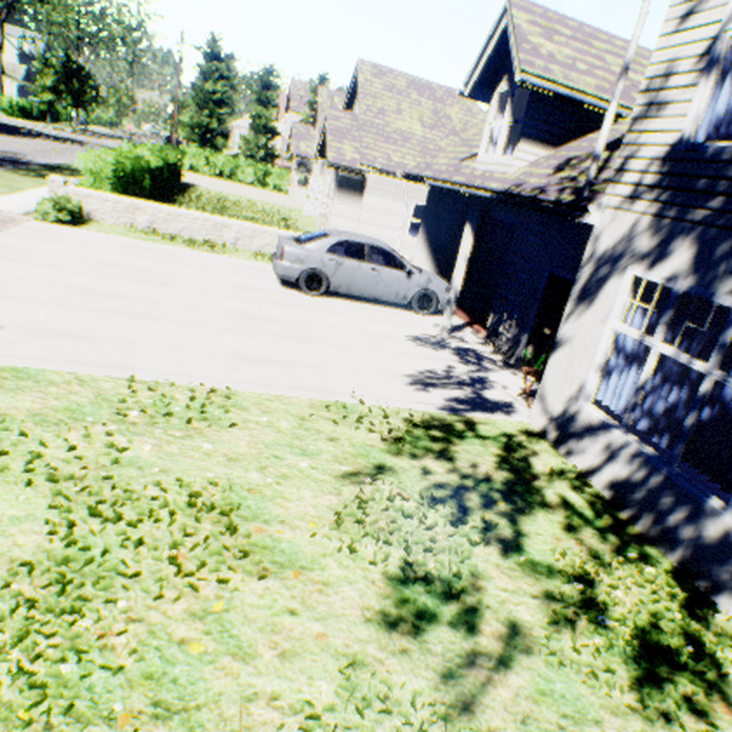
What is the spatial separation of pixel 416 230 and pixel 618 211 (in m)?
37.8

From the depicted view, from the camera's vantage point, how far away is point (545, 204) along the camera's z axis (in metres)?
9.28

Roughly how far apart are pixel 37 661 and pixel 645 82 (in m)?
9.05

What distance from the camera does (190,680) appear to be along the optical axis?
11.5ft

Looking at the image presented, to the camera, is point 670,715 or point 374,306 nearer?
point 670,715

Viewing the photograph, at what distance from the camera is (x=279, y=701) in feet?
11.3

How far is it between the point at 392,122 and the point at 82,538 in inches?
947

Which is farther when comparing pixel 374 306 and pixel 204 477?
pixel 374 306

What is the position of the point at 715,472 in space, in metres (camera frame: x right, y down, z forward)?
(3.89, 1.18, 5.79)

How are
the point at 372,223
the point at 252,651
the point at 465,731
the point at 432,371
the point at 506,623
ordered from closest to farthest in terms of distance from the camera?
the point at 465,731
the point at 252,651
the point at 506,623
the point at 432,371
the point at 372,223

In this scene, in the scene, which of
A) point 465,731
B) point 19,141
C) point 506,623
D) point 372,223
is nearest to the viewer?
point 465,731

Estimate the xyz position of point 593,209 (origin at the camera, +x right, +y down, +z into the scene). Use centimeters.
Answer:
(333, -225, 798)

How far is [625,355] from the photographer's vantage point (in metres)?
7.52

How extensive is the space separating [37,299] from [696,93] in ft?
33.3

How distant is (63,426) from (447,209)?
13973 mm

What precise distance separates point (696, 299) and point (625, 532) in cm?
293

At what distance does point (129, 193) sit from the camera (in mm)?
20428

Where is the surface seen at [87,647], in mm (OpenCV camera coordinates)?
(-1771, 1818, 3623)

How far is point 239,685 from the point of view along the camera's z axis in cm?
352

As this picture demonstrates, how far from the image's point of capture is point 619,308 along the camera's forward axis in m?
7.37

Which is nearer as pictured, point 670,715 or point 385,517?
point 670,715

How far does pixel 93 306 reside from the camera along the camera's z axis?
1008 cm

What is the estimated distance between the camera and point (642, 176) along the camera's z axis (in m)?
7.29
